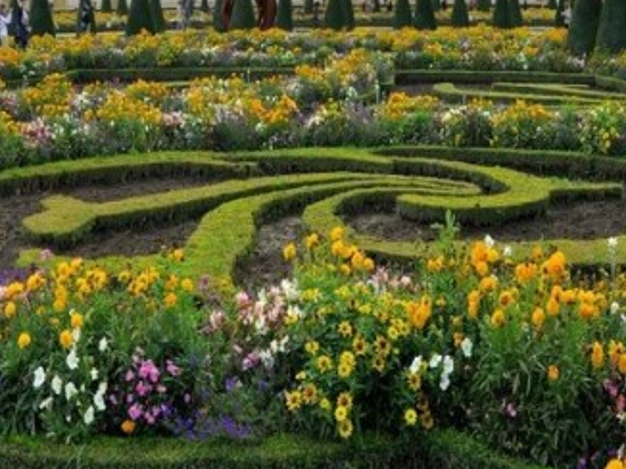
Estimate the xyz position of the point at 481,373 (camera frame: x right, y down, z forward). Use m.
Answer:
(0.65, 0.54, 5.08)

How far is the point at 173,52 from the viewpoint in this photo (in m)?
22.0

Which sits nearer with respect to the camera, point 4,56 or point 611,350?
point 611,350

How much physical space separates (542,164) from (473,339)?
6833 mm

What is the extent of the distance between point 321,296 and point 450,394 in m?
0.67

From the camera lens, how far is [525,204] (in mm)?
9640

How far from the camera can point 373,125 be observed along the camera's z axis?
1252cm

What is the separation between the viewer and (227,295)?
269 inches

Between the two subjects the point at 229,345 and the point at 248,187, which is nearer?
the point at 229,345

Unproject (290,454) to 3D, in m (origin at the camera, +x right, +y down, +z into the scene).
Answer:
(-0.09, 0.85, 5.09)

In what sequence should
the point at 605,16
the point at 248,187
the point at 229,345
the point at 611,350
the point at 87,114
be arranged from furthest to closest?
the point at 605,16
the point at 87,114
the point at 248,187
the point at 229,345
the point at 611,350

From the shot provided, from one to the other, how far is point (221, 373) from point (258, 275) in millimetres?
2760

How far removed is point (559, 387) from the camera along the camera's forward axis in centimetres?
486

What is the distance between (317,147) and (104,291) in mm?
6738

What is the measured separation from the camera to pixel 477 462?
496cm

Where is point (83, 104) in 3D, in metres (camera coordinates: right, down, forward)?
(-2.35, -1.33, 13.43)

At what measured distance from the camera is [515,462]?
488 centimetres

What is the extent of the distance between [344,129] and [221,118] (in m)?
1.18

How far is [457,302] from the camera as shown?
5.36 metres

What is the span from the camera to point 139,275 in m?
5.76

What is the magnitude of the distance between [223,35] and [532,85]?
8129mm

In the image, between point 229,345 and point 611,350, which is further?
point 229,345

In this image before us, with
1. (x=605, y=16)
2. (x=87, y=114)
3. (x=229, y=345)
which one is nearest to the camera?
(x=229, y=345)
